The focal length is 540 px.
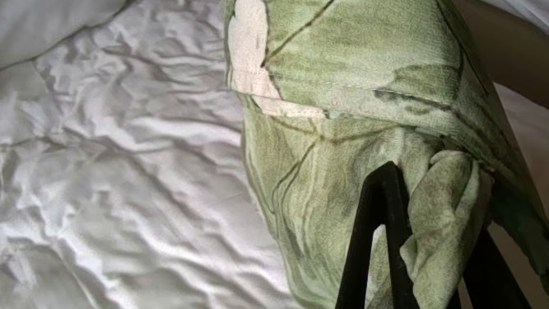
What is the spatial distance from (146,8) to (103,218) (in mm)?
455

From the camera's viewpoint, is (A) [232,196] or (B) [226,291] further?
(A) [232,196]

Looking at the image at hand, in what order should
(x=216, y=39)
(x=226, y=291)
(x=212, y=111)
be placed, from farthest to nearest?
(x=216, y=39), (x=212, y=111), (x=226, y=291)

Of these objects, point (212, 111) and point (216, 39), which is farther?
point (216, 39)

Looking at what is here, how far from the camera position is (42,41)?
0.90 m

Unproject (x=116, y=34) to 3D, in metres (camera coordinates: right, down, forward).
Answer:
(-0.248, -0.190, 0.924)

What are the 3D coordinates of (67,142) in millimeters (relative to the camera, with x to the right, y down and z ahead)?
(-267, -13, 750)

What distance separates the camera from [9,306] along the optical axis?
0.57m

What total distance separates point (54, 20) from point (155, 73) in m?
0.20

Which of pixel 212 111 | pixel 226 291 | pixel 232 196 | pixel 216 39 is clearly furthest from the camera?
pixel 216 39

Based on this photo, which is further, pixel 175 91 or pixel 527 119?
pixel 175 91

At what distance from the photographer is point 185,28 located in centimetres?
90.7

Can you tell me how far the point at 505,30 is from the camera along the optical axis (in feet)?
4.34

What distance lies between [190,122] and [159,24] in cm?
26.4

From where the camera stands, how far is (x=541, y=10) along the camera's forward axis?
45.21 inches

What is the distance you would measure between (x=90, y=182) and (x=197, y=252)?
183 mm

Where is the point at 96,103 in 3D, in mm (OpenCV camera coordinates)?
(-244, -69, 800)

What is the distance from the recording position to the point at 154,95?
0.79 metres

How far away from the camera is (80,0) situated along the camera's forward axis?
912 millimetres

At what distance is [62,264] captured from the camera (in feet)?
1.97

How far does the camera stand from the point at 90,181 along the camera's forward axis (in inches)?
26.90

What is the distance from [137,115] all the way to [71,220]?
18.1 centimetres
